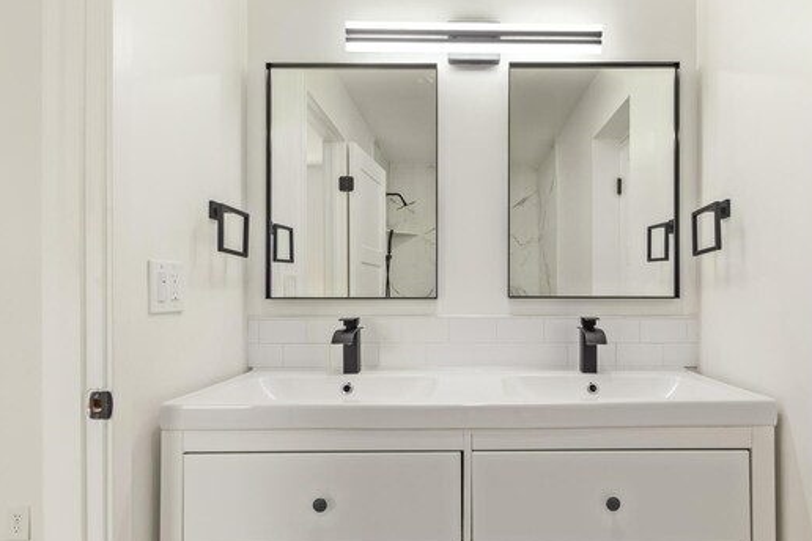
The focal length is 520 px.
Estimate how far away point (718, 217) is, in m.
1.568
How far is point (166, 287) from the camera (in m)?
1.283
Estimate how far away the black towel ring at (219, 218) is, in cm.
153.3
